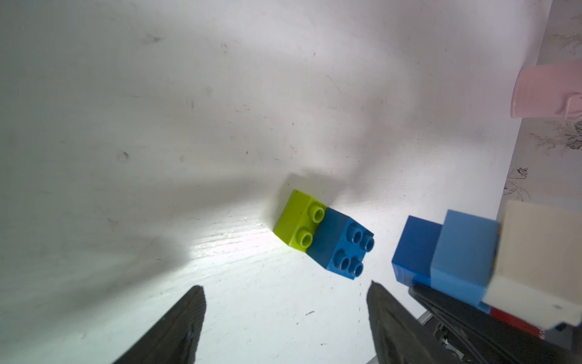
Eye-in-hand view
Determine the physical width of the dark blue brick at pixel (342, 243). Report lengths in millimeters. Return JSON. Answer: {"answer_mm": 36}
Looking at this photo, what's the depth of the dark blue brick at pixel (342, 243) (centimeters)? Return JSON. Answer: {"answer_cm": 12.3}
